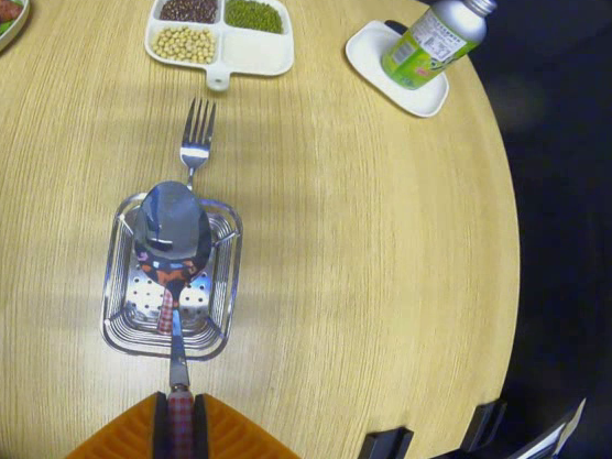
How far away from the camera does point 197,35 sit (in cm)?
31.9

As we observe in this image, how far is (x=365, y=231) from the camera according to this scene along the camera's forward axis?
34.0 centimetres

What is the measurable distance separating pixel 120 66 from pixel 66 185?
0.511ft

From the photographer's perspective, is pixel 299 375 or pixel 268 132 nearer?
pixel 299 375

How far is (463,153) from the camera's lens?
1.363 ft

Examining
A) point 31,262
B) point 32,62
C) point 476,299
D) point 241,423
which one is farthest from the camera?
point 476,299

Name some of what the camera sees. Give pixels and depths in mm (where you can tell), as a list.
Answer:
- wire cutlery holder (197,296)
- white divided tray (221,35): 328 mm
- bottle (438,41): 314 mm
- spoon (171,229): 153 mm
- small white dish (423,100): 409 mm
- fork (195,138): 302 mm

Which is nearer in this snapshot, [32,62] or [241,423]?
[241,423]

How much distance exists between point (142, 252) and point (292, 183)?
0.20 m

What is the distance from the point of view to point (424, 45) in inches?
13.04

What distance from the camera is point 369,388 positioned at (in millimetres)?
315

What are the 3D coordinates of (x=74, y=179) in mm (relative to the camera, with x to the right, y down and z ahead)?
(-194, -54, 261)

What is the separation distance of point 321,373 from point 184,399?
0.20 metres

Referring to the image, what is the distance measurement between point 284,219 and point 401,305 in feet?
0.49

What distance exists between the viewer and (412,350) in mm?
338

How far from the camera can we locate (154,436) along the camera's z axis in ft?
0.30

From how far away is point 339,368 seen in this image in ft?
1.01

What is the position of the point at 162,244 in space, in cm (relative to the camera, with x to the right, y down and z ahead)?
(-6.3, 0.8, 15.1)
